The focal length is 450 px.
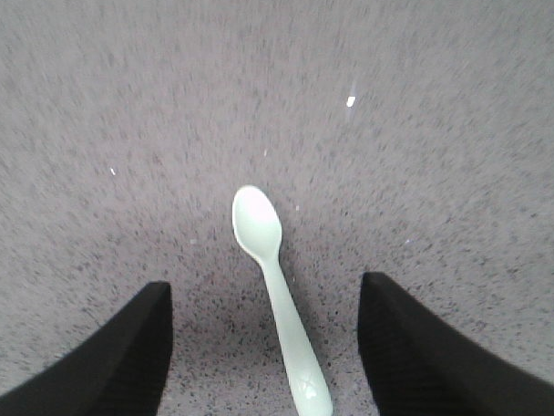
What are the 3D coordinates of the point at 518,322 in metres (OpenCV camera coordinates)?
(0.166, 0.079, 0.323)

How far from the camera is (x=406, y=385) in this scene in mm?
91

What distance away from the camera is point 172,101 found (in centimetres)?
36.9

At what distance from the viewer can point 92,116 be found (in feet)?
1.183

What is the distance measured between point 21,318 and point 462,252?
12.24 inches

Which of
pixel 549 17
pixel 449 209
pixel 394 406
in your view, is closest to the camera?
pixel 394 406

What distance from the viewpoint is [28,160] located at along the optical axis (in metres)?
0.345

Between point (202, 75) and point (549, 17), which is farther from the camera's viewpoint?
point (549, 17)

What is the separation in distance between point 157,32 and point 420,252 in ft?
0.941

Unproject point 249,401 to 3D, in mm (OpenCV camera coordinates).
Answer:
(-18, 124, 296)

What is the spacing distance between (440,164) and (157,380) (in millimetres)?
310

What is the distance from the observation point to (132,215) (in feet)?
1.093

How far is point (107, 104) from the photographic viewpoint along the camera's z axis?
36.5 centimetres

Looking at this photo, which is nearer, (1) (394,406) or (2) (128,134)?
(1) (394,406)

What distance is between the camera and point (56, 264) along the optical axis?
0.318 m

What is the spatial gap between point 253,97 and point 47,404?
0.332 metres

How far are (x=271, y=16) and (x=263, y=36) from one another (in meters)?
0.024

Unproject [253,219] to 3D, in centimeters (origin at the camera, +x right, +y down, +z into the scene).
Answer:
(-1.7, 0.8, 32.5)

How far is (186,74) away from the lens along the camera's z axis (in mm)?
379

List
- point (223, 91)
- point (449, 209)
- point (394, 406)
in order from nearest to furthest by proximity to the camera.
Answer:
point (394, 406) → point (449, 209) → point (223, 91)

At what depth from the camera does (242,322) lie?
312mm

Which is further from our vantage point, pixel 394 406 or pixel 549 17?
pixel 549 17

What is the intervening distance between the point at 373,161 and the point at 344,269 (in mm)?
91
